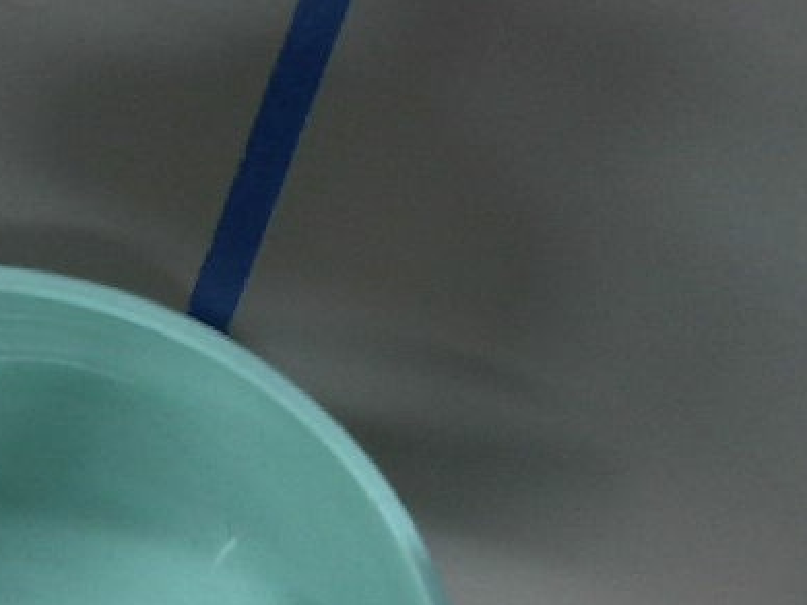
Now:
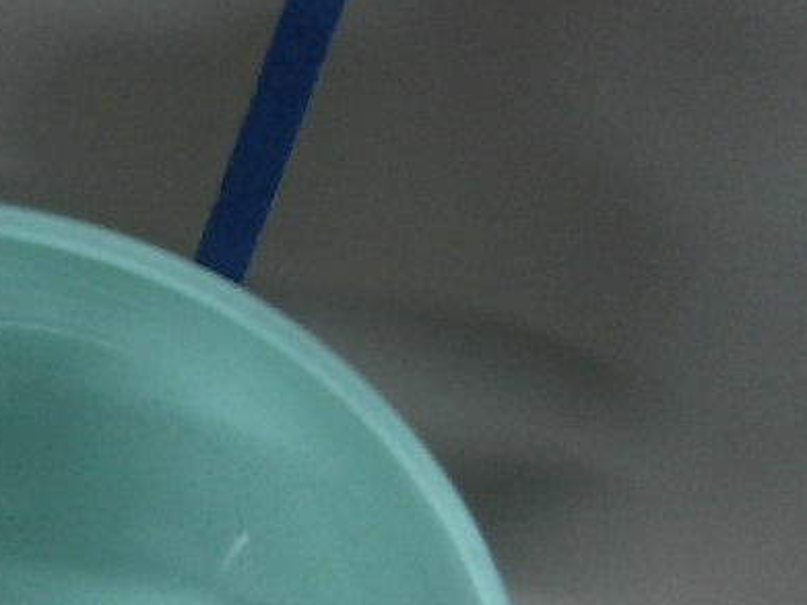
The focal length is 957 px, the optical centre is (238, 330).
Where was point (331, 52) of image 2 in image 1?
[330, 71]
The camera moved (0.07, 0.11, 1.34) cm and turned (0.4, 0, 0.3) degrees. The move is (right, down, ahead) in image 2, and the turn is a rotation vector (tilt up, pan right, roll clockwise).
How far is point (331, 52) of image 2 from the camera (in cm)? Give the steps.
Match in image 1: (330, 71)
Lens distortion: small
Corrected for the turn = (330, 71) rotated by (-0.4, 0, -0.3) degrees = (328, 78)
Shift in y = 78 − 52 = 26 px
Pixels from centre = 78 − 330 = -252 px
Depth = (focal length × move down − pixels from centre × move ahead) ÷ shift = (957 × 0.11 − (-252) × 1.34) ÷ 26 = (105.27 − (-337.68)) ÷ 26 = 442.95 ÷ 26 = 17.0 cm
